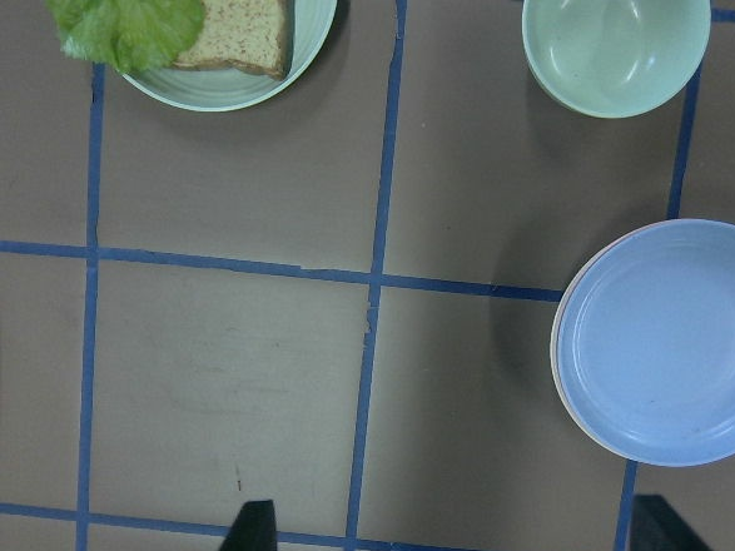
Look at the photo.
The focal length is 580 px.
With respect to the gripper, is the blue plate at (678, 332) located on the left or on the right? Right.
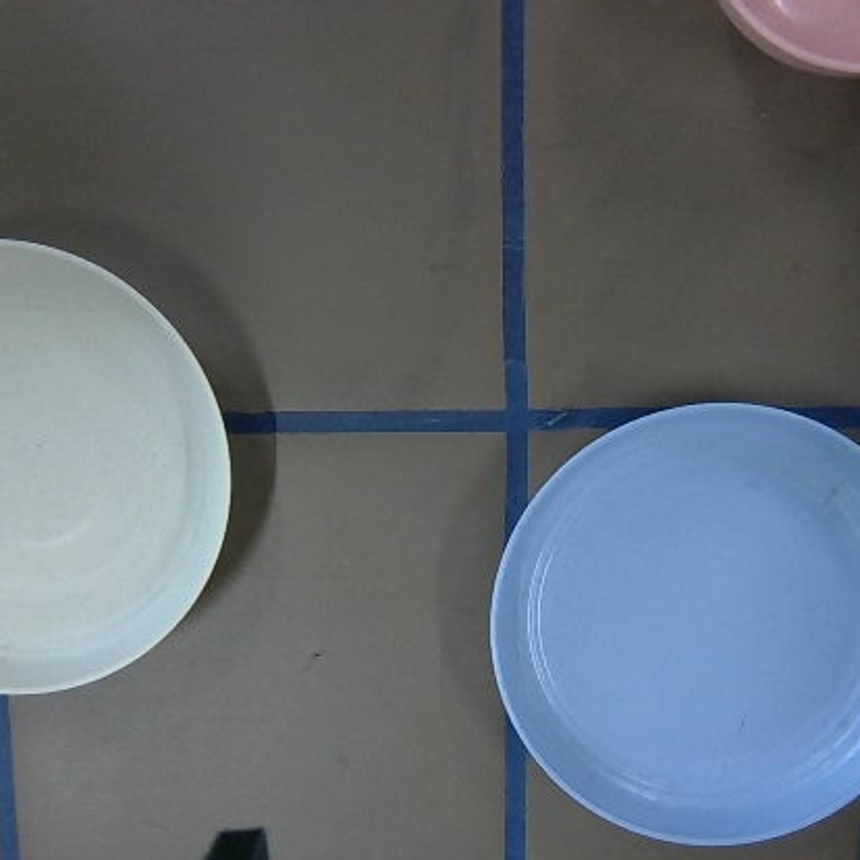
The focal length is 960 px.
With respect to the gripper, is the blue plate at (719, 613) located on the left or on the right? Right.
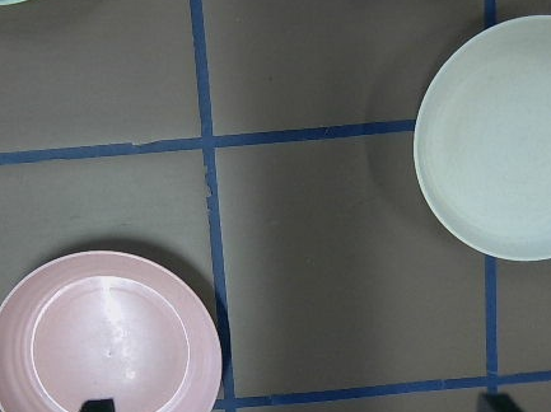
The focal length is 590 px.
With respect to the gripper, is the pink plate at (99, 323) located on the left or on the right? Left.
